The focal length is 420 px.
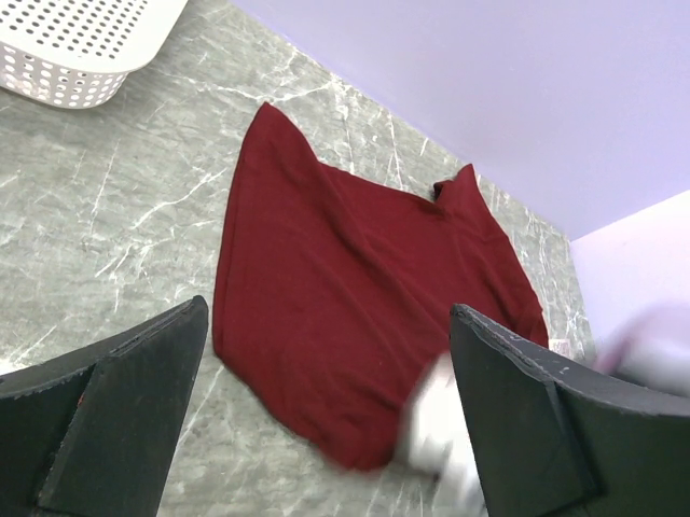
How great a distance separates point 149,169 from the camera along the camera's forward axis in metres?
0.413

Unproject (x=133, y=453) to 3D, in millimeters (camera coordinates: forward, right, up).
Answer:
(99, -50, -46)

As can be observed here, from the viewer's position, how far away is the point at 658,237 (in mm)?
866

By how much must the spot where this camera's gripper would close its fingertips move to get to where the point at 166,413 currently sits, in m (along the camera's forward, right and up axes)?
(-0.033, -0.043, -0.025)

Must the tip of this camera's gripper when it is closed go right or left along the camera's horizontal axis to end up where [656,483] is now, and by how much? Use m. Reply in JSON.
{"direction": "right", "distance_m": 0.047}

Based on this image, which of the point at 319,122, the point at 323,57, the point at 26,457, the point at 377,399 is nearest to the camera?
the point at 26,457

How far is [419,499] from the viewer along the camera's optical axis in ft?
1.483

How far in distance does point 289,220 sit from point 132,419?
402mm

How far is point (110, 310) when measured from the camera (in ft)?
1.125

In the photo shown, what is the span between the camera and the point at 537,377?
0.272 feet

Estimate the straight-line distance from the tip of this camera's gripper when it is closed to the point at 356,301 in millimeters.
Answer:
352

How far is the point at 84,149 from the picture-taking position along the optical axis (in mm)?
382

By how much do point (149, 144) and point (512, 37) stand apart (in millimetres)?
529

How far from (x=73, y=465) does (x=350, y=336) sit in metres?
0.408

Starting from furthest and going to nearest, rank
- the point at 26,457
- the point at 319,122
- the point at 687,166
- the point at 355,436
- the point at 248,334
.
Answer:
1. the point at 687,166
2. the point at 319,122
3. the point at 355,436
4. the point at 248,334
5. the point at 26,457

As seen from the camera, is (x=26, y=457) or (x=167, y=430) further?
(x=167, y=430)

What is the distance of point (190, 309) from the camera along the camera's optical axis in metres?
0.136

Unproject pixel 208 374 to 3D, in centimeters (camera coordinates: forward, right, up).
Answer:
(37.0, -11.9, -10.0)

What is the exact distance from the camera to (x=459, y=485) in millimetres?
280

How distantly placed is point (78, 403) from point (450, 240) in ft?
2.091

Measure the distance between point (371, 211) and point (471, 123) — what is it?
1.011 ft

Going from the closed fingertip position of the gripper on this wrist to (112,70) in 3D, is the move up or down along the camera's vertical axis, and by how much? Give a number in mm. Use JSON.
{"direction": "up", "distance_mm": 168}

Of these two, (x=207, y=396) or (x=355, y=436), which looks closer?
(x=207, y=396)

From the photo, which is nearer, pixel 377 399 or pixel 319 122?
pixel 377 399

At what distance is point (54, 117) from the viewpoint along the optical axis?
0.377m

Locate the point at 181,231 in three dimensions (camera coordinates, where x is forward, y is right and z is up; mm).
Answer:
(409, -157, 29)

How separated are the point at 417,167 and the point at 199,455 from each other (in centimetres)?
54.9
